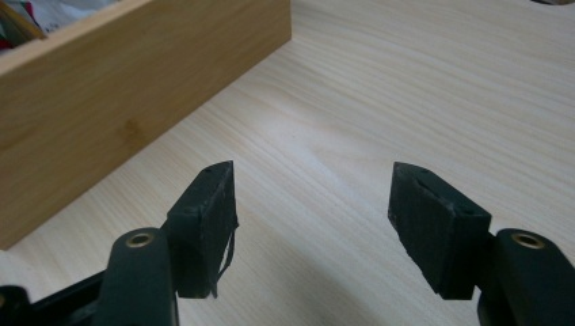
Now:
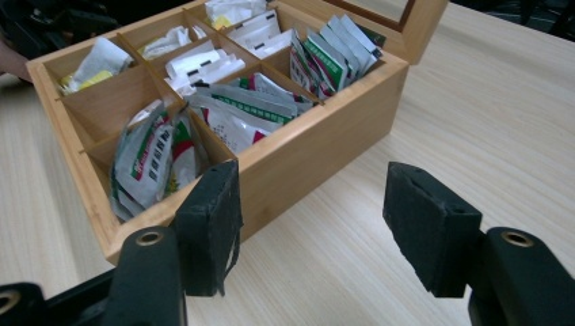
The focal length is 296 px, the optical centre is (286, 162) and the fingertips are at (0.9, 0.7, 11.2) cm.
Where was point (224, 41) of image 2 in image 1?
out of view
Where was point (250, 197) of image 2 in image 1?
[91, 99]
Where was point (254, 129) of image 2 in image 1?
[85, 14]
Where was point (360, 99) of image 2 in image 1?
out of view
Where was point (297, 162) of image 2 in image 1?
[155, 55]
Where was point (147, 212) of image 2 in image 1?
out of view
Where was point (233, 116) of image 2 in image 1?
[63, 3]
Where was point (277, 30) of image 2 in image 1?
out of view
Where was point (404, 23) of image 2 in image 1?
out of view
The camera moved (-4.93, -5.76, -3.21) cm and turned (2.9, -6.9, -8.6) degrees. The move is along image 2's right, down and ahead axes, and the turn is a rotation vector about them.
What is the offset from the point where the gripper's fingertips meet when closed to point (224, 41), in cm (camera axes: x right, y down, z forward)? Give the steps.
Match in image 1: out of view, so can't triangulate
Depth by eye: about 26.5 cm
Right of the camera = (x - centre x) * depth / focal length = (224 - 286) * 26.5 / 296 = -5.6 cm
Down from the camera = (y - centre y) * depth / focal length = (41 - 162) * 26.5 / 296 = -10.8 cm
From the fingertips = (right, down, depth) - fingertips = (-5.6, -10.8, 26.5) - (0.9, 0.7, 11.2) = (-6.5, -11.5, 15.3) cm
If I closed now, would that point be between the fingertips? no
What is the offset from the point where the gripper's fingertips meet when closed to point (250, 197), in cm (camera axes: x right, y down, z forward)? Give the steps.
Match in image 1: (91, 99)
Lens distortion: small
With the camera's turn undone = (91, 99) rotated by (-2.9, 6.9, 8.6) degrees = (150, 94)
Parallax in y = 94 - 197 = -103 px
Pixels from centre = 94 - 162 = -68 px
Depth = (focal length * move down - pixels from centre * move ahead) / parallax = (296 * (-5.76) - (-68) * (-3.21)) / (-103) = (-1704.96 - 218.28) / (-103) = -1923.24 / (-103) = 18.7 cm
Right of the camera = (x - centre x) * depth / focal length = (250 - 286) * 18.7 / 296 = -2.3 cm
Down from the camera = (y - centre y) * depth / focal length = (197 - 162) * 18.7 / 296 = 2.2 cm
From the fingertips = (right, down, depth) - fingertips = (-2.3, 2.2, 18.7) - (0.9, 0.7, 11.2) = (-3.2, 1.5, 7.5) cm
If I closed now, would that point be between the fingertips? no
